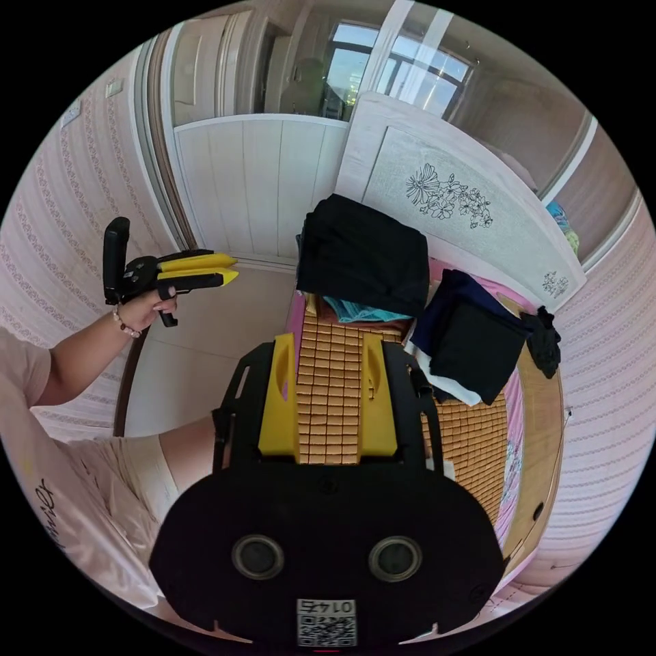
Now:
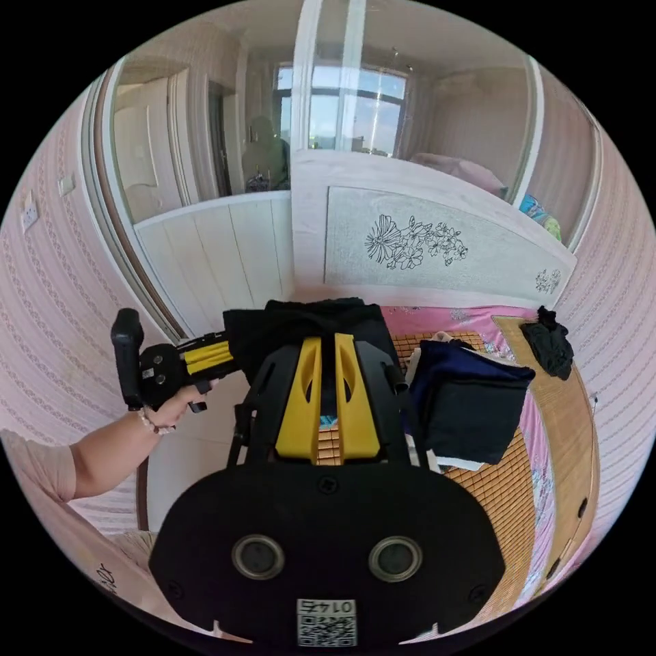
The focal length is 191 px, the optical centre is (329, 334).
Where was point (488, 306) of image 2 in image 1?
[496, 282]
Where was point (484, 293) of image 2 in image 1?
[496, 268]
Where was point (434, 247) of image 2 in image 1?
[464, 207]
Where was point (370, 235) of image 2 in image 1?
[412, 177]
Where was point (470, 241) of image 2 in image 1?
[496, 214]
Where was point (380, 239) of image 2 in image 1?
[420, 183]
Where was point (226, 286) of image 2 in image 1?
[254, 198]
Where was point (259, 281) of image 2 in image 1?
[289, 197]
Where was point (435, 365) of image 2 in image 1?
[454, 290]
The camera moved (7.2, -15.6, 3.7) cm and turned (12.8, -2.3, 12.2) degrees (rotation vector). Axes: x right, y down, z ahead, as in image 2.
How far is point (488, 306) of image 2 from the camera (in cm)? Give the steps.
In image 1: (496, 282)
Lens distortion: too large to triangulate
Estimated depth: about 80.3 cm
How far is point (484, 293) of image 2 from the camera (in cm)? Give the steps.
In image 1: (496, 268)
Lens distortion: too large to triangulate
Estimated depth: about 74.0 cm
